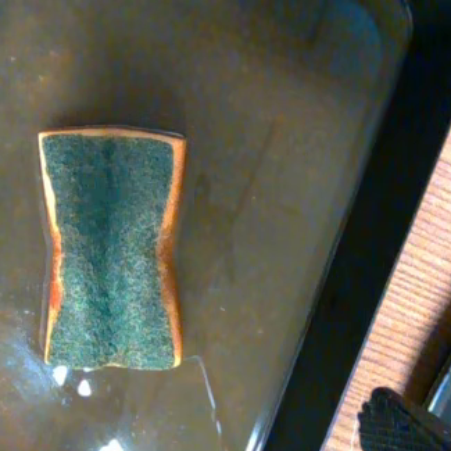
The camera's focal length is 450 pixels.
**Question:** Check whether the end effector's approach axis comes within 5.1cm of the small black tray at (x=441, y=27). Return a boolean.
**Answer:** False

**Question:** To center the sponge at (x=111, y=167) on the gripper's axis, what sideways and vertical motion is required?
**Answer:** Shift 2.2cm to the left and 2.7cm up.

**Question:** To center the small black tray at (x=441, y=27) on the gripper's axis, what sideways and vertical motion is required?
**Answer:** Move 9.9cm to the right and 7.4cm up.

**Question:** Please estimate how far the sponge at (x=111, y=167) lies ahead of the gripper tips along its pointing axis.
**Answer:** The sponge at (x=111, y=167): 8.9cm.

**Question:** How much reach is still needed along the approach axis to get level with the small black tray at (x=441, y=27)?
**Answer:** About 11.3cm.

